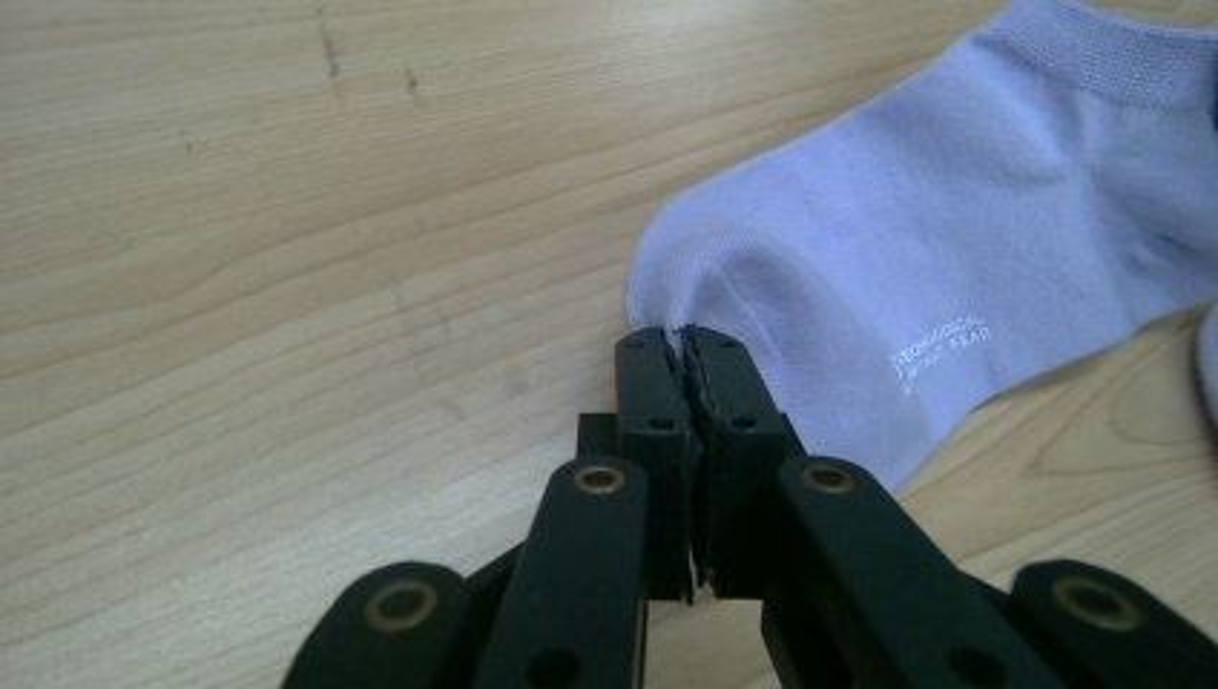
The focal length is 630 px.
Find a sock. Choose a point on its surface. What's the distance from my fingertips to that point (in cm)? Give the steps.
Where the fingertips would meet: at (662, 386), depth ≈ 11.4 cm
Sock: at (958, 239), depth ≈ 16.3 cm
Ahead = object depth − fingertip depth = 16.3 − 11.4 = 4.9 cm
Right of the fingertips ≈ 8.2 cm
Down from the fingertips ≈ -3.5 cm
Total distance = √(ahead² + right² + down²) = √(4.9² + 8.2² + (-3.5)²) = 10.2 cm
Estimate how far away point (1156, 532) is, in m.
0.156
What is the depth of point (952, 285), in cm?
16.3
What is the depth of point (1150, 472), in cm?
16.2
